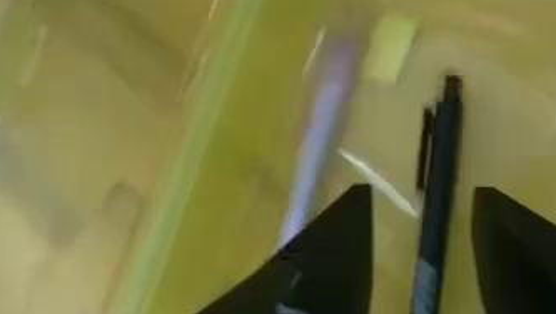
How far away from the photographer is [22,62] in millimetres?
266

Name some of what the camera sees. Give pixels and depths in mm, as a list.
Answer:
- black pen (431,192): 185 mm
- pale pen (319,126): 208 mm

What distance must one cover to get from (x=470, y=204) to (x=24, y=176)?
19.3cm

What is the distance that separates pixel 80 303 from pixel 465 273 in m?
0.158

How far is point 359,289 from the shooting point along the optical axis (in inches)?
3.14

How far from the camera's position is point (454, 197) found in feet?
0.615

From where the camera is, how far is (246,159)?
0.719ft

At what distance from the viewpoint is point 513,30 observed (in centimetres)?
18.3

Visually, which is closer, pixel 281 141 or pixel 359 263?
pixel 359 263

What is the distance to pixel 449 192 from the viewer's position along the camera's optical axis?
184mm

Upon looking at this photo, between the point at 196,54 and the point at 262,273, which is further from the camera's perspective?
the point at 196,54

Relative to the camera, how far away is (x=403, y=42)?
198 mm

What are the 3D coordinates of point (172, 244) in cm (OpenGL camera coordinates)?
(-3.9, -3.4, -22.3)

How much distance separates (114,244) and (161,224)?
23 millimetres

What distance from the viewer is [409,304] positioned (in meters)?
0.191

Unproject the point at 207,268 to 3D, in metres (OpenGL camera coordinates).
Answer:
(-0.026, -0.043, -0.221)

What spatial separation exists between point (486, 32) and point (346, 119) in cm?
6.2

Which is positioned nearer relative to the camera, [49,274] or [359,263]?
[359,263]
